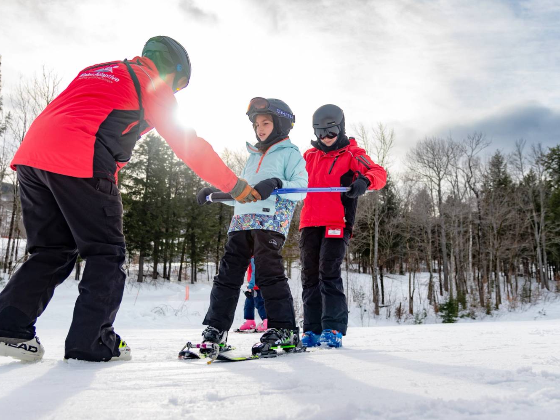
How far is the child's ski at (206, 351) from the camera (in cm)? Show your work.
Endpoints: (182, 349), (234, 348)
Actual size ~ 31.8 cm
Size in pixels = sqrt((234 - 182)**2 + (349 - 348)**2) = 52 px
Focal length ~ 420 px
Distance = focal length * actual size / size in pixels = 420 * 31.8 / 52 = 256.8 cm
